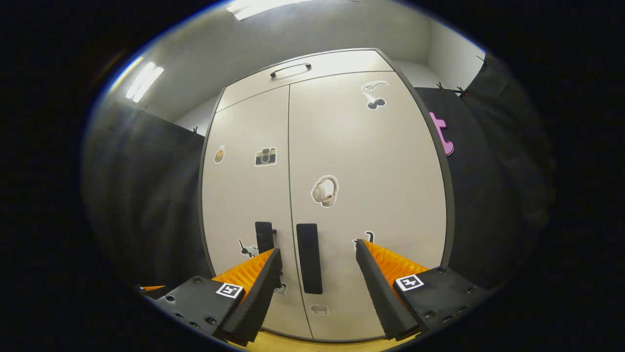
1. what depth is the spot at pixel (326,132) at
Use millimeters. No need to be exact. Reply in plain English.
260 mm.
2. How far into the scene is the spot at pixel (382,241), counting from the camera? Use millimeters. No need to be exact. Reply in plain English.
The camera is 195 mm from the spot at pixel (382,241).
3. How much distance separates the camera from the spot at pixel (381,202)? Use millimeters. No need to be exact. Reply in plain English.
It's 211 mm away.
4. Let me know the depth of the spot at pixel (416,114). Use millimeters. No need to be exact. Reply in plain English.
Roughly 214 mm from the viewpoint.
